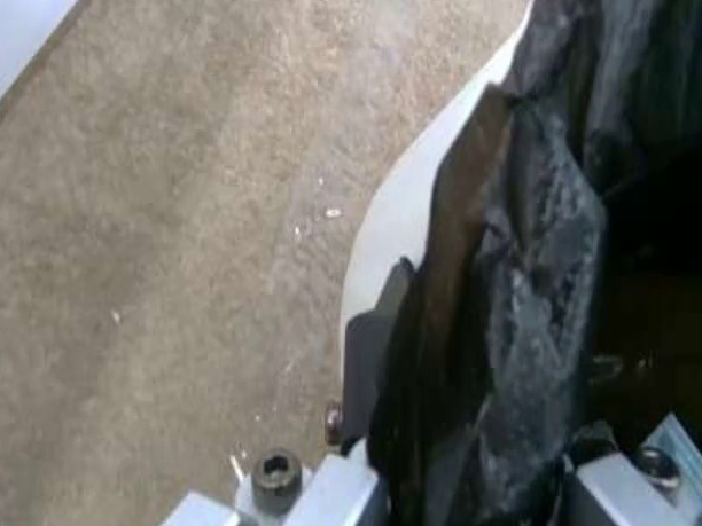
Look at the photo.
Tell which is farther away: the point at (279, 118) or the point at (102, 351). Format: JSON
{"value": "point at (279, 118)"}
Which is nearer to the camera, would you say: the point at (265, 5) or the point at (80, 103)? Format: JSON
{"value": "point at (80, 103)"}
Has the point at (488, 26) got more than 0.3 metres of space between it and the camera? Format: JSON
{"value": true}
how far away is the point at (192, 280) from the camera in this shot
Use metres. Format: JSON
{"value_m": 0.394}
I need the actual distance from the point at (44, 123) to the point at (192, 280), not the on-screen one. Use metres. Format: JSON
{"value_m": 0.137}
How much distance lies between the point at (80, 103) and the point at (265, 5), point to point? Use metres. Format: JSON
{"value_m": 0.176}
